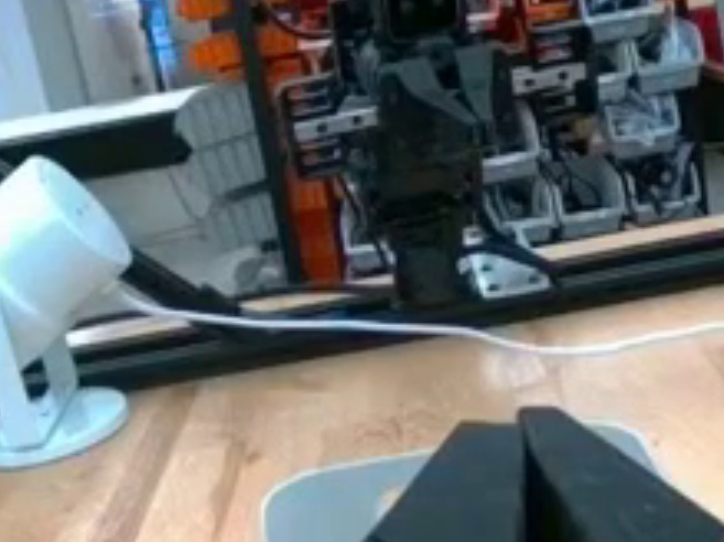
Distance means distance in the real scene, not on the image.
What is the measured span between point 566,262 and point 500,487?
74.2 centimetres

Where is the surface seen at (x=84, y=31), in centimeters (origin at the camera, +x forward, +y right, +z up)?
(472.4, -120.0, 104.1)

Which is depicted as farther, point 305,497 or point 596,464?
point 305,497

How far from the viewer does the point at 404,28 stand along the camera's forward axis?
611 millimetres

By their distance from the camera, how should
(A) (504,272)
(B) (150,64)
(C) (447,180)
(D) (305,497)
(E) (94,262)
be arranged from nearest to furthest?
1. (D) (305,497)
2. (E) (94,262)
3. (C) (447,180)
4. (A) (504,272)
5. (B) (150,64)

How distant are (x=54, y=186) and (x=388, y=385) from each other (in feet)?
0.796

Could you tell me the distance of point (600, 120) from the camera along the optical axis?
7.246 feet

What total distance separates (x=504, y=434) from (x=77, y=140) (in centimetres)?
364.0

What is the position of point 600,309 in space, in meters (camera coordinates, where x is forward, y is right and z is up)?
(0.752, 0.168, -0.027)

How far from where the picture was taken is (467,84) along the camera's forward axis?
0.576m

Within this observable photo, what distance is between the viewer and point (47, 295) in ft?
2.183

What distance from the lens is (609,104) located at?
7.170 ft

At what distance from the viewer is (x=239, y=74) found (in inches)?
99.97

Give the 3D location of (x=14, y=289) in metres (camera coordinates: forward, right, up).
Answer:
(0.655, -0.207, -0.011)

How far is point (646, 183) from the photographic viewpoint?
7.336ft

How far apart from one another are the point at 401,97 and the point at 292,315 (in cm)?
26.3

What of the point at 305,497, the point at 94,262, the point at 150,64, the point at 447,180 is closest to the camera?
the point at 305,497

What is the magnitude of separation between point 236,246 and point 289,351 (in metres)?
2.023

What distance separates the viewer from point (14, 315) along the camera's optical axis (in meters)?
0.657

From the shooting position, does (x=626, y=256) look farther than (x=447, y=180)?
Yes

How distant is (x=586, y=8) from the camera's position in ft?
7.054

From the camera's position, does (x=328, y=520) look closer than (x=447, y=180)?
Yes

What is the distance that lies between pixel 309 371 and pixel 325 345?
0.106ft
